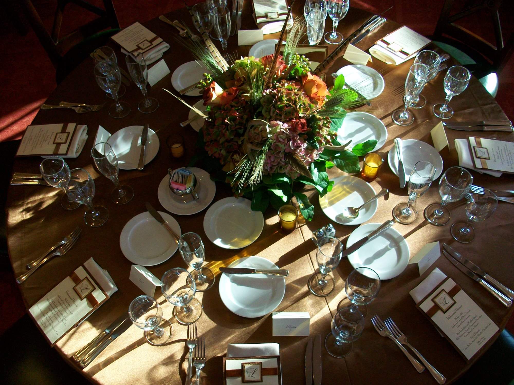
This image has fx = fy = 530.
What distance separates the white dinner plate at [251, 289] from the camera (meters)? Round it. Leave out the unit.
1.29
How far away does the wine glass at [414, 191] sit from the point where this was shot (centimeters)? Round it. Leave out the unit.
138
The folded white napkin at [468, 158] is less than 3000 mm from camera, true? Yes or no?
Yes
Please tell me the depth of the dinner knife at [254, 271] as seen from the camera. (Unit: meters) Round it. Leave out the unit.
1.29
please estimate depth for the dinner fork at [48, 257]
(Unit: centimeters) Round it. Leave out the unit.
135
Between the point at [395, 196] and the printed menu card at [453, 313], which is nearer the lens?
printed menu card at [453, 313]
